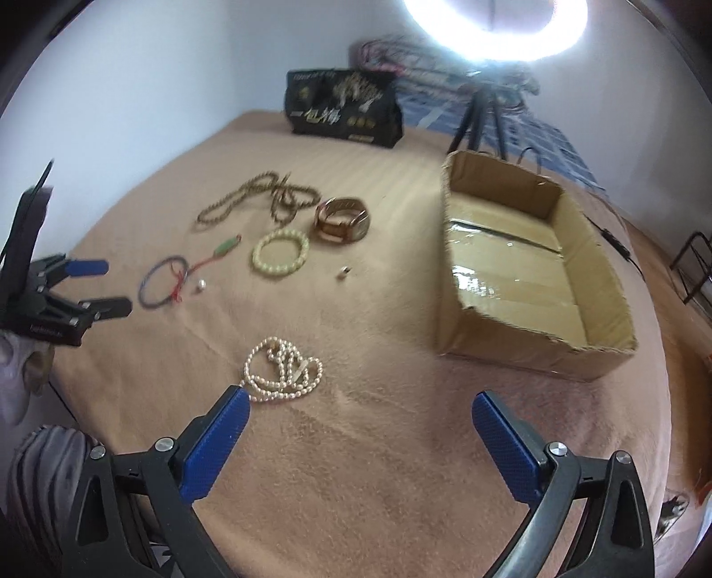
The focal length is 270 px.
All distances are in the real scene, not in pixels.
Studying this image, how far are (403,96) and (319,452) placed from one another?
1131 millimetres

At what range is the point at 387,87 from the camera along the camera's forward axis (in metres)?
0.344

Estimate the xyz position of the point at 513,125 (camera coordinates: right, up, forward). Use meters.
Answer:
(0.580, 0.688, 0.728)

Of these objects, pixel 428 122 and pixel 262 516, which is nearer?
pixel 262 516

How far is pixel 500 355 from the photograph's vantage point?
0.169 m

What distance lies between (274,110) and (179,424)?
0.887 meters

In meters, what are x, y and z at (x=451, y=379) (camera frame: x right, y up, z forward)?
(0.068, -0.052, 0.188)

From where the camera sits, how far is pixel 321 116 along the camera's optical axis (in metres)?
0.430

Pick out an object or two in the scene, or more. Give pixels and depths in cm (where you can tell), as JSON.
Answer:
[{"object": "pearl necklace", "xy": [282, 371]}, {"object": "open cardboard box", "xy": [529, 271], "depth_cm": 24.6}, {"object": "ring light", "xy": [496, 26]}]

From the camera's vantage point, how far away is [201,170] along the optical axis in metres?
0.396

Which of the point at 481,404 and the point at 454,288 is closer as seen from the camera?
the point at 481,404

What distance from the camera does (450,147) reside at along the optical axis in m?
0.429

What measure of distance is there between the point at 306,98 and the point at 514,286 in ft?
1.630

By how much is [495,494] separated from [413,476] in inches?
2.45

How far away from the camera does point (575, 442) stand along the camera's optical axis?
14.9cm

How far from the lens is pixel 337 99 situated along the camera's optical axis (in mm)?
395

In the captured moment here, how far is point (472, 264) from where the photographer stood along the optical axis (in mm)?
247

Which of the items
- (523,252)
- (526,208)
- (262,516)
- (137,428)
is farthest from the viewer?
(526,208)
